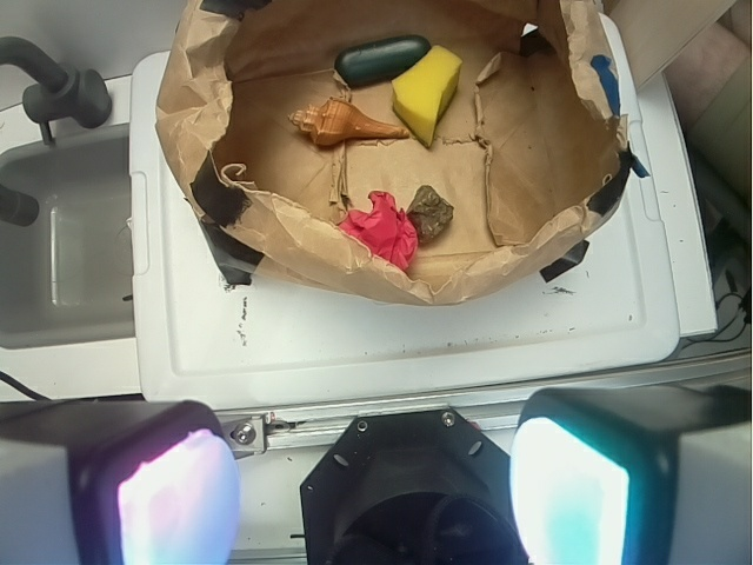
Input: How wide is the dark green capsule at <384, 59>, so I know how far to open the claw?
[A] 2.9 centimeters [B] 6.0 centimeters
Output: A
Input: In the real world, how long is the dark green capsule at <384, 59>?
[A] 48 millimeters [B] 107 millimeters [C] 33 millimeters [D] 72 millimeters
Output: D
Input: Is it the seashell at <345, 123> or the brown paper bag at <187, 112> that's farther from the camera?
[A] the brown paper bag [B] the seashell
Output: B
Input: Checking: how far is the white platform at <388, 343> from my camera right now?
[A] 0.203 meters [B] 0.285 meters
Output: B
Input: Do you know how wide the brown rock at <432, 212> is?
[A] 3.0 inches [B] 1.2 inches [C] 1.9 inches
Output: B
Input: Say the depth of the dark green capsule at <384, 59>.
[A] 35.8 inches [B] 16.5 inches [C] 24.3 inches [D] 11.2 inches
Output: D
